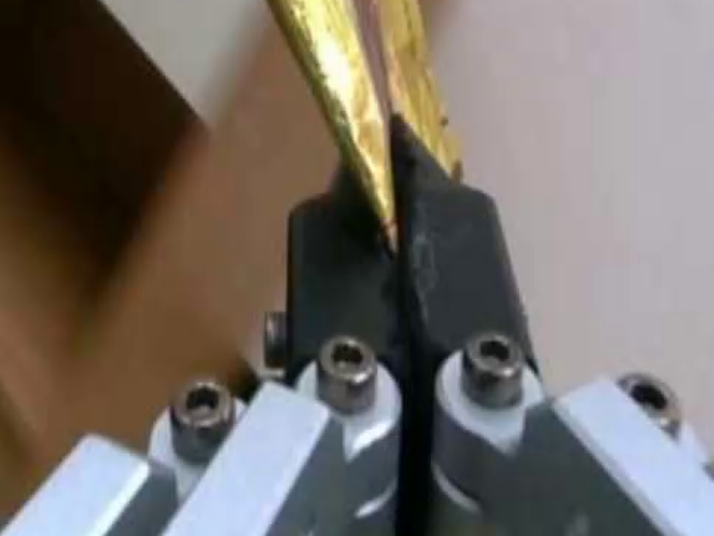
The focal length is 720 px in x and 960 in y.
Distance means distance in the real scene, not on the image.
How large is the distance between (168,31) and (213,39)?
32 mm

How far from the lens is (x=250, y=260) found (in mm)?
573

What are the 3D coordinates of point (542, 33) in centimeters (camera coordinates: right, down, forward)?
(17.2, -16.6, 67.4)

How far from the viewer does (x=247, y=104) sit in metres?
0.433

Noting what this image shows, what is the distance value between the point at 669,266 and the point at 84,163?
0.603 meters

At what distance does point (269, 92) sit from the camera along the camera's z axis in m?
0.450

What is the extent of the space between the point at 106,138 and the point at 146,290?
1.282 ft

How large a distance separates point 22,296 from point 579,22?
518mm

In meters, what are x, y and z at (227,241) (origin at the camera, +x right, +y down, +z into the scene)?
(-0.095, -0.015, 0.519)

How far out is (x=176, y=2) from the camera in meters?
0.425

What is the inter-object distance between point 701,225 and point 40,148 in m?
0.647

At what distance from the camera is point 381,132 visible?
0.124 metres

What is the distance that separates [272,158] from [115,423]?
18.7 centimetres

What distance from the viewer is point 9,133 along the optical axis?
0.711 m

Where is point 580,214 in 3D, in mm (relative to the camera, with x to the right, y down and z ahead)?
(205, -39, 680)

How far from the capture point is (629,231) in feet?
2.193

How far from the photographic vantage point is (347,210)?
127 millimetres

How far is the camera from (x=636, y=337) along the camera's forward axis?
0.676m
